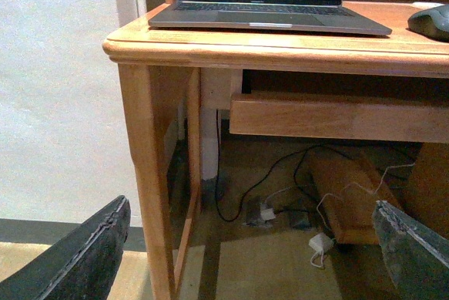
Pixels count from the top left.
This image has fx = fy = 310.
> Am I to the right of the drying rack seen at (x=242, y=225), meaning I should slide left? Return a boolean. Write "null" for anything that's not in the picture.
null
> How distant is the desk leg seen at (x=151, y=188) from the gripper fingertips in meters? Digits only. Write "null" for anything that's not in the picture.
0.365
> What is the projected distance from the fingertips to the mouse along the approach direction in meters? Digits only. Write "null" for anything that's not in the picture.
0.314
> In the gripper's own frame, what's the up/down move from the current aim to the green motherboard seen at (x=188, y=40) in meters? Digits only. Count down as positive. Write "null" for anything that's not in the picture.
null
